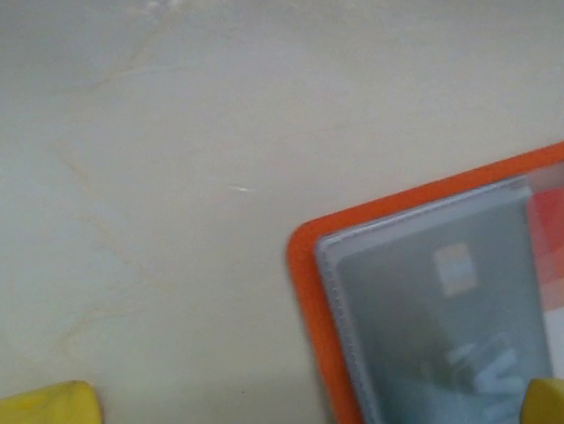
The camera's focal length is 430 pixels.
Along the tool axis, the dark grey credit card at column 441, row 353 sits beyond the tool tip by 10 mm.
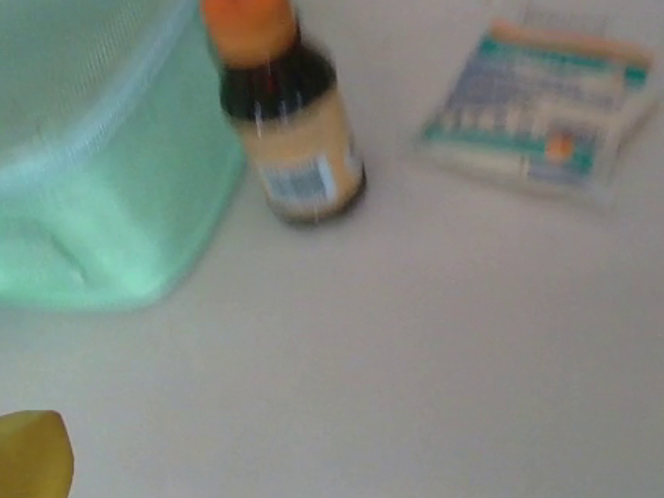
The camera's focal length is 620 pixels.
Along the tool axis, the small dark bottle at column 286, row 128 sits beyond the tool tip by 136 mm.
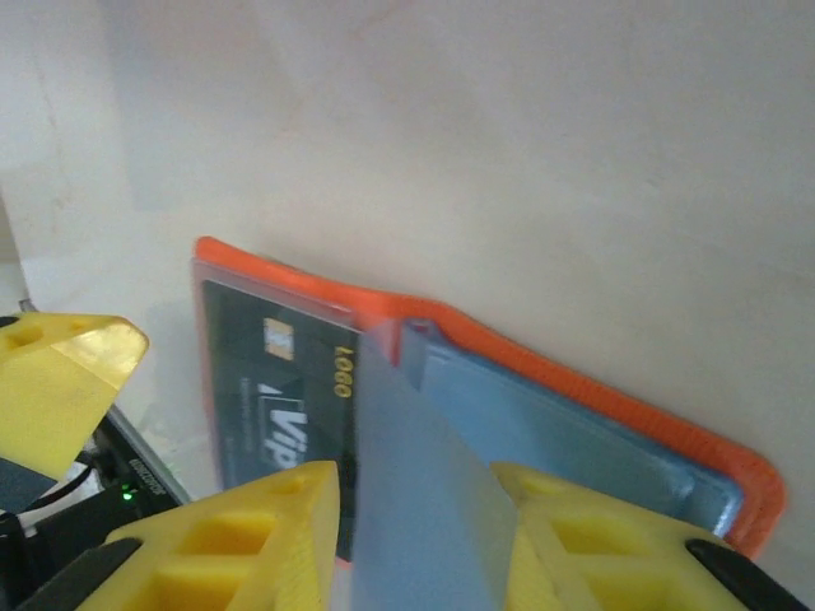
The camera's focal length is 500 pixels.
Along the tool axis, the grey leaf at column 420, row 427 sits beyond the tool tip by 23 mm.
